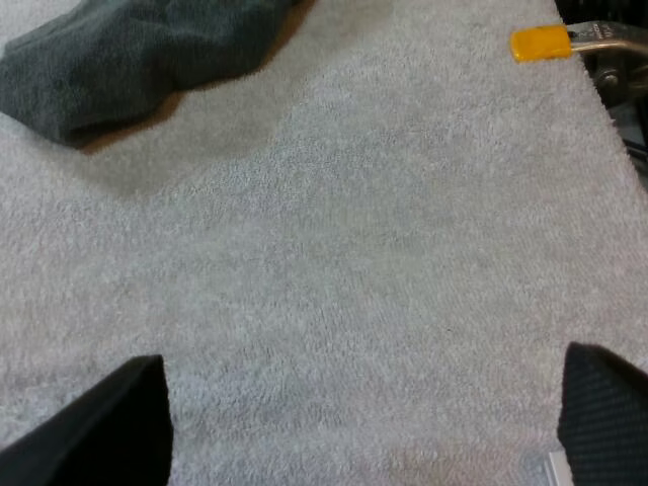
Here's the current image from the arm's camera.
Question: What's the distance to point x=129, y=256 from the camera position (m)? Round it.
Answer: 0.30 m

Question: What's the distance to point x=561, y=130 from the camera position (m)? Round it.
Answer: 0.30 m

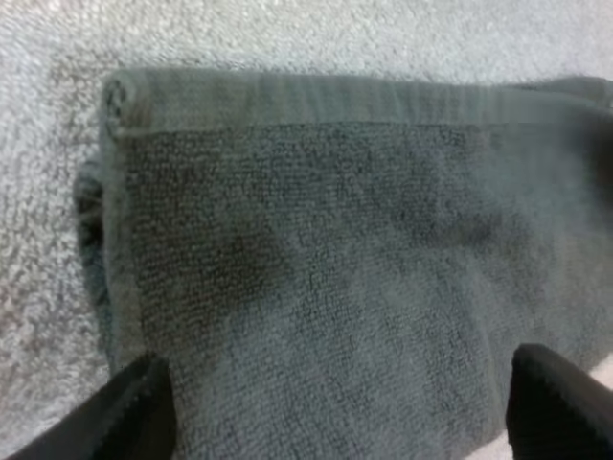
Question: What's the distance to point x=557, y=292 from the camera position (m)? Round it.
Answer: 0.29 m

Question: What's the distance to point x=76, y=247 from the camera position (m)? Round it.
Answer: 0.14 m

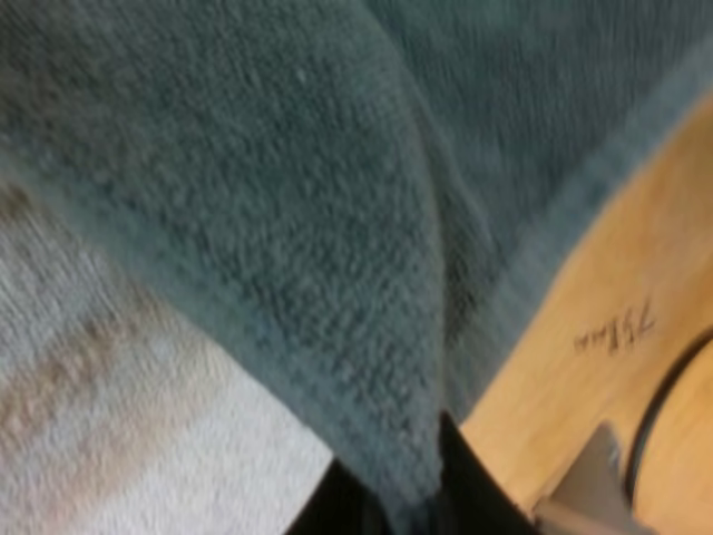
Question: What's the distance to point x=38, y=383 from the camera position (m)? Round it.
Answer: 0.18 m

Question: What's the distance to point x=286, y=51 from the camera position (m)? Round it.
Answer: 0.12 m

